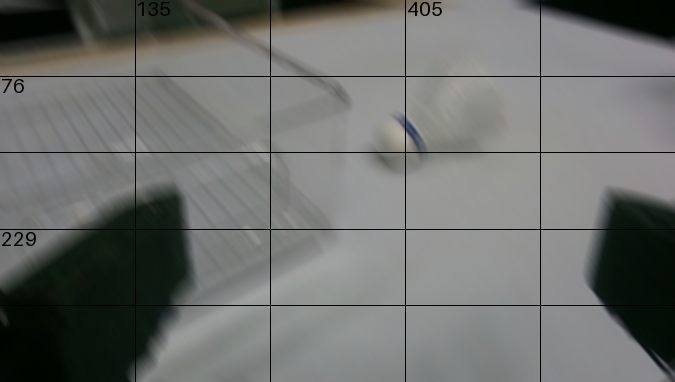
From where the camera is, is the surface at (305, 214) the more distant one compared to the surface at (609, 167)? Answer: no
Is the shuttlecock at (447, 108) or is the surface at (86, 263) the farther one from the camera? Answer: The shuttlecock at (447, 108), I'd say.
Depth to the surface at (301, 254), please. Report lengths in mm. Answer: About 203 mm from the camera.
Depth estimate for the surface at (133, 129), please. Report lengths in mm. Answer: Around 290 mm.
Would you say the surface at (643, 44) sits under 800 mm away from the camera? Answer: yes
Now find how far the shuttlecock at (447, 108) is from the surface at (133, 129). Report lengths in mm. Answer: That's roughly 214 mm.
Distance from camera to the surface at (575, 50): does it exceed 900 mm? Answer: no
